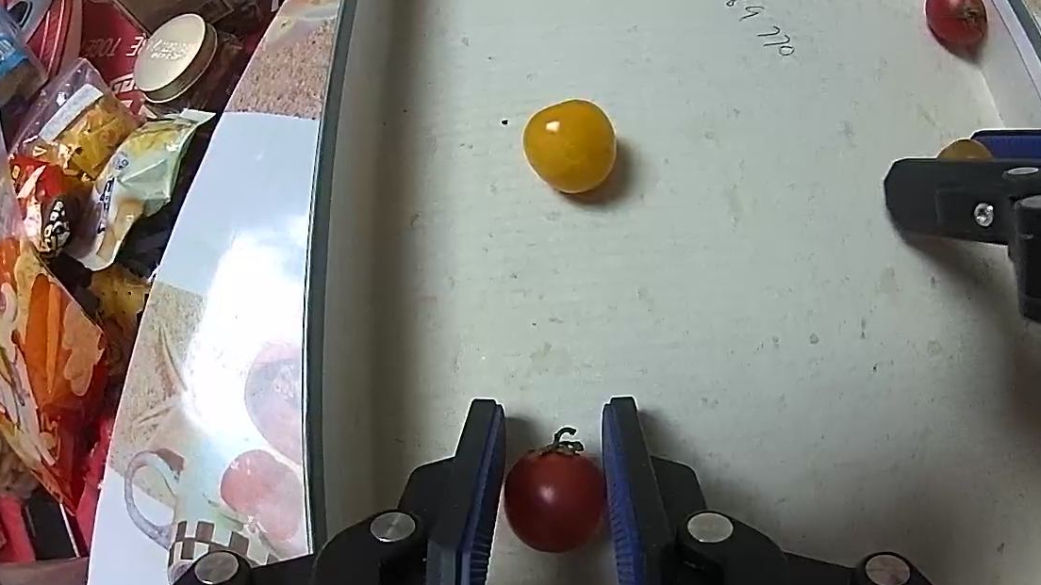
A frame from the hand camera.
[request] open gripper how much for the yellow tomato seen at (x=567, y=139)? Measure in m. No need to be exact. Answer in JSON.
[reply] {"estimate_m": 0.02}
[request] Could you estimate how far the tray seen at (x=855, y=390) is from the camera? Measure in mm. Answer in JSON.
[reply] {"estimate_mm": 128}
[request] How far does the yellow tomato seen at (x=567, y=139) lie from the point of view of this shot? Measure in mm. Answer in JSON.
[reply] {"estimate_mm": 132}
